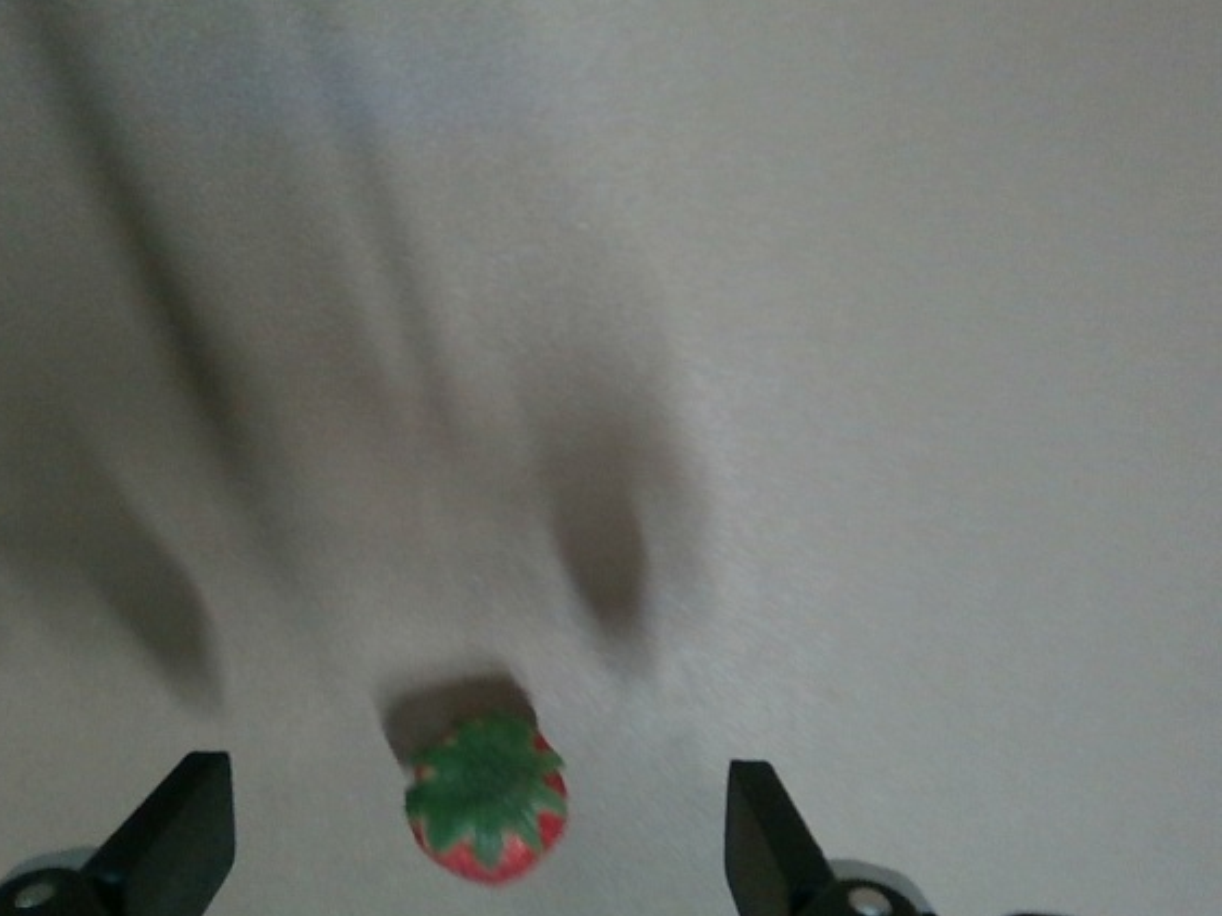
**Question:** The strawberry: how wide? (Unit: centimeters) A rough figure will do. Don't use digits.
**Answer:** Three centimetres

